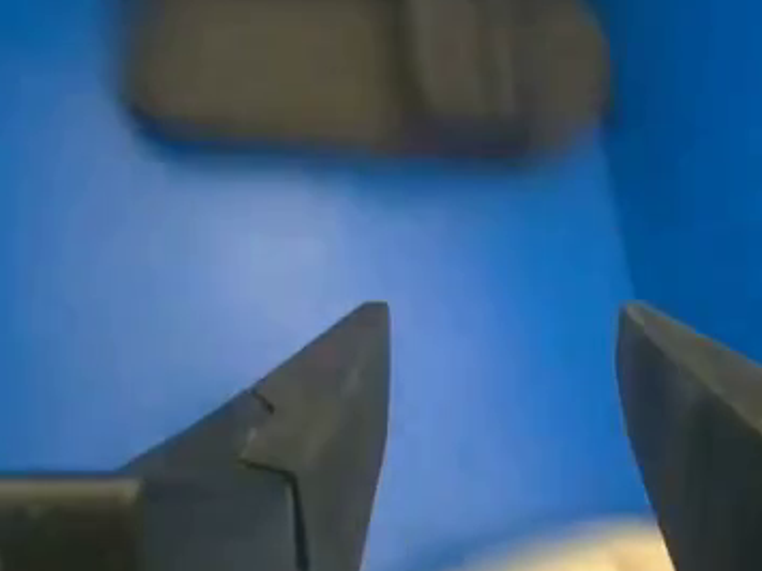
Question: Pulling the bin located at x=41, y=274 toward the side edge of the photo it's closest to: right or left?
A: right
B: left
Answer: B

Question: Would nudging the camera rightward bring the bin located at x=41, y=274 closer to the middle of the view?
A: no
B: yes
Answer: A

